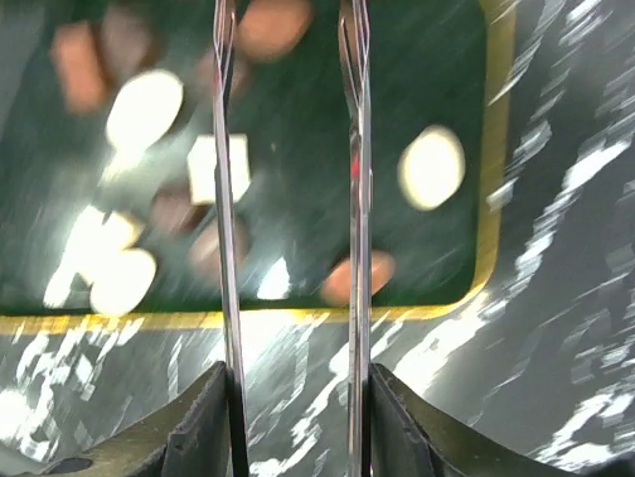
1. If the robot picked up the tray @ [17, 164], would it need to carry it left or right to reach the round cream-white chocolate @ [431, 163]?
(A) left
(B) right
B
2. Is the round cream-white chocolate @ [431, 163] thinner than 28 millimetres in width?
(A) Yes
(B) No
B
